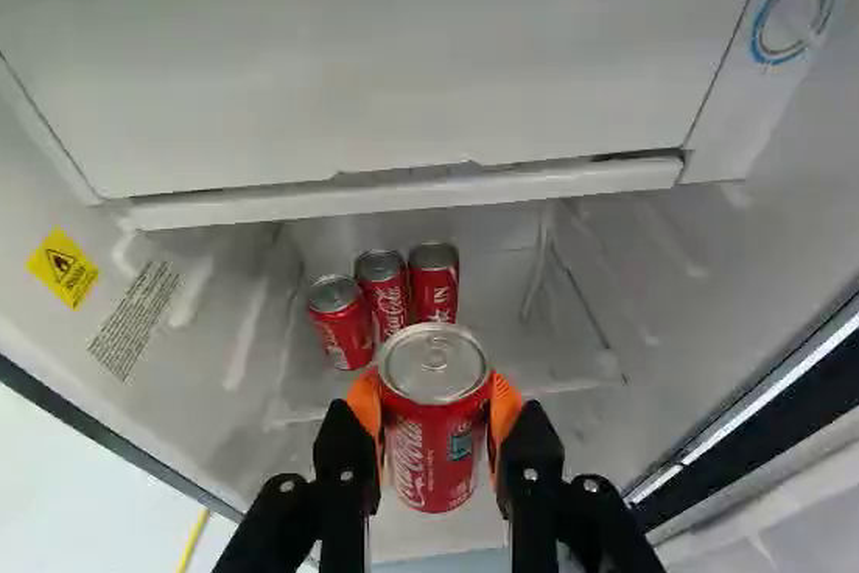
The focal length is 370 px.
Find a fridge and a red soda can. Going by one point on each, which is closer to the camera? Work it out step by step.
Fridge: pixel (655, 136), depth ≈ 21.0 cm
Red soda can: pixel (433, 260), depth ≈ 39.9 cm
Depths: 21.0 < 39.9
Answer: fridge
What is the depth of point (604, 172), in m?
0.227
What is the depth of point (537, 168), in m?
0.226
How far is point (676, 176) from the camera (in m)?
0.232
